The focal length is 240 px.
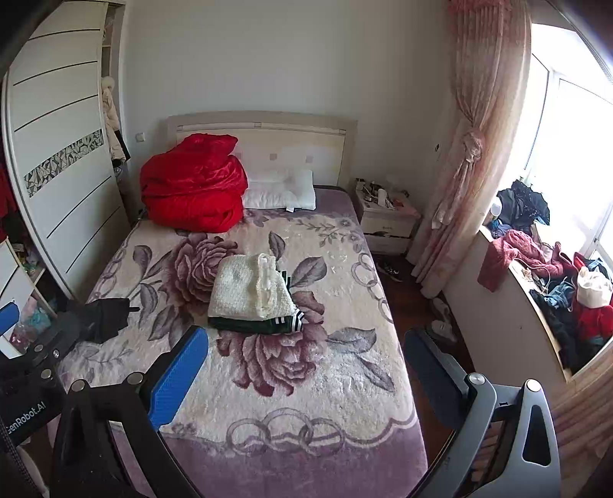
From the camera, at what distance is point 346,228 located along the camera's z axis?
1.373 meters

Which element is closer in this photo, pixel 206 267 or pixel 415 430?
pixel 415 430

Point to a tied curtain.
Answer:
[467,153]

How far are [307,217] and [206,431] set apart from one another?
1217 millimetres

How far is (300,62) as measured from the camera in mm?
1336

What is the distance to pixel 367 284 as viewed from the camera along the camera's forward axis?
3.396 feet

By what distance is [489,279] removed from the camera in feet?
3.938

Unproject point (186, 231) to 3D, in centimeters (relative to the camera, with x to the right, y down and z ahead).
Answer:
(-66.1, -16.6, 120.1)

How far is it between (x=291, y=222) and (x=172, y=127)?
1388 millimetres

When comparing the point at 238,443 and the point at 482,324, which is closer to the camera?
the point at 238,443

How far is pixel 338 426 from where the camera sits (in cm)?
55.5

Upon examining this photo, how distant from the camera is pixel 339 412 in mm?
592

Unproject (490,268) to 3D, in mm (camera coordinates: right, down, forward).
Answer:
(1176, 46, 1185)

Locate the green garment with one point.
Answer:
(260, 326)

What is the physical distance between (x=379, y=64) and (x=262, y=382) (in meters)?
2.160

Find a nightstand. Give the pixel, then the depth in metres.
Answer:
(387, 218), 1.848 metres

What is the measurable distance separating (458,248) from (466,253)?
3.45 inches

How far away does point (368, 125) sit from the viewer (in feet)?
5.547

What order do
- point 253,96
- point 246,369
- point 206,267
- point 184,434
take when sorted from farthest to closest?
point 253,96, point 206,267, point 246,369, point 184,434

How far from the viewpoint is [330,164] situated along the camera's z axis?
6.029 feet
